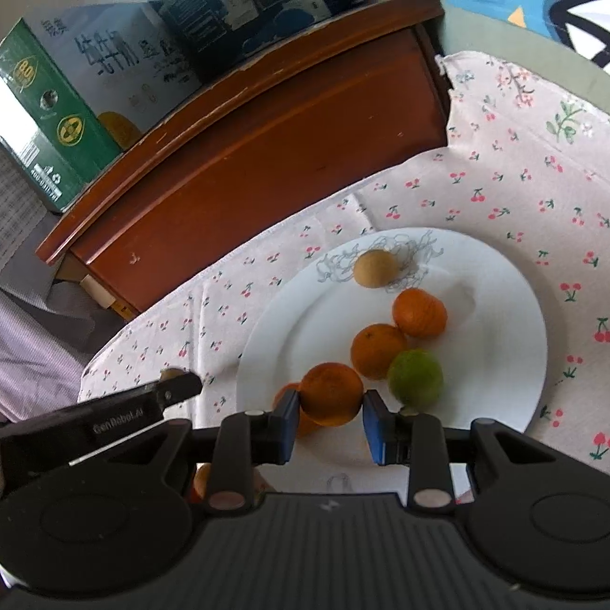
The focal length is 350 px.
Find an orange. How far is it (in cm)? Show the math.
Position in the image: (332, 390)
Edge pixels: (331, 362), (331, 426)
Size in pixels = 426 − 362 = 64 px
Actual size ≈ 2.7 cm
Distance = focal length × actual size / size in pixels = 350 × 2.7 / 64 = 14.8 cm
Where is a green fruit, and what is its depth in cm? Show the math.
Position in the image: (415, 376)
Edge pixels: (394, 396), (437, 361)
Size in pixels = √((437 − 394)² + (396 − 361)²) = 55 px
Actual size ≈ 2.8 cm
Distance = focal length × actual size / size in pixels = 350 × 2.8 / 55 = 17.8 cm
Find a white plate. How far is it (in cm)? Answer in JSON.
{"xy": [491, 350], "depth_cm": 18.3}
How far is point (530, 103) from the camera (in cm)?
17.9
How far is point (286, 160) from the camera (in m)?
0.313
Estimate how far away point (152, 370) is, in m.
0.335
